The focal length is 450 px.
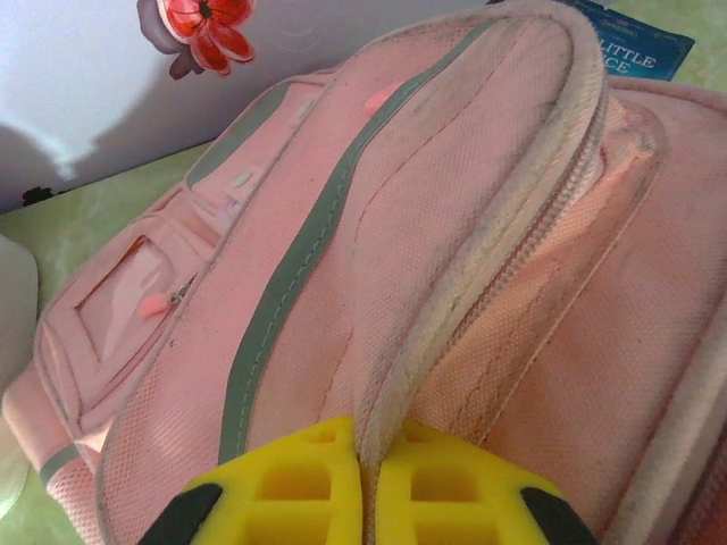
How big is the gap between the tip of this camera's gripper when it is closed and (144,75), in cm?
36.6

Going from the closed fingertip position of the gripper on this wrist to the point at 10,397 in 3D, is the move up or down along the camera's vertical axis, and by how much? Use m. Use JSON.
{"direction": "down", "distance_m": 0.053}

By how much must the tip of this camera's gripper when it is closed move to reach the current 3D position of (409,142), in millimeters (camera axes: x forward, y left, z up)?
(14, -10, 62)

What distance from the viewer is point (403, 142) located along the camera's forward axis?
0.364 ft

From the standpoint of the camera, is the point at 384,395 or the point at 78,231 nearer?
the point at 384,395

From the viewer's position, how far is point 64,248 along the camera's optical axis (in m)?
0.379

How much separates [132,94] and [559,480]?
405mm

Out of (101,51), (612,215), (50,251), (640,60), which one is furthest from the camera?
(640,60)

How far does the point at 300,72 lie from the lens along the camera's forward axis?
42.1 centimetres

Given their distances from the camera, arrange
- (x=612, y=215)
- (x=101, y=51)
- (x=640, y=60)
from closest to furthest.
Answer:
1. (x=612, y=215)
2. (x=101, y=51)
3. (x=640, y=60)

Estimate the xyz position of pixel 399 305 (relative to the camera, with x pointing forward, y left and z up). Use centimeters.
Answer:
(8.3, -0.7, -0.6)

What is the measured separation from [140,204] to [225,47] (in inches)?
6.08

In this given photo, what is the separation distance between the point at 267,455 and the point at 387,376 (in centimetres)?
2.4

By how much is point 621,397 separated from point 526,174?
51 mm

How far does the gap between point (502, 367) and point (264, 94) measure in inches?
13.80

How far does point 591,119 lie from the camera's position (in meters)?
0.080

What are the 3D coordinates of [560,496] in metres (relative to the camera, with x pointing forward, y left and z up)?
(0.061, -0.027, -0.031)

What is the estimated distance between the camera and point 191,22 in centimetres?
33.7

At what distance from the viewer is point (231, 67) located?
1.258 feet

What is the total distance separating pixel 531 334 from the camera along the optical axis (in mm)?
100

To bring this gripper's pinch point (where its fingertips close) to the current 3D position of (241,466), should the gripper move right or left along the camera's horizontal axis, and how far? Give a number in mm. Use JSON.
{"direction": "left", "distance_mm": 20}

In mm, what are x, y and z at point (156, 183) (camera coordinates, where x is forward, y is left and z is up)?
(403, 188, 81)

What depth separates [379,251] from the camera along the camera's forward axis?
0.096 meters

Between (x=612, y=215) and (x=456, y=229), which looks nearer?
(x=456, y=229)

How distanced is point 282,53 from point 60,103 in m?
0.183

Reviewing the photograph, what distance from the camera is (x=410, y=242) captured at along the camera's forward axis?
90mm

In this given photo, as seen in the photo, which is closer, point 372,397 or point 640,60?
point 372,397
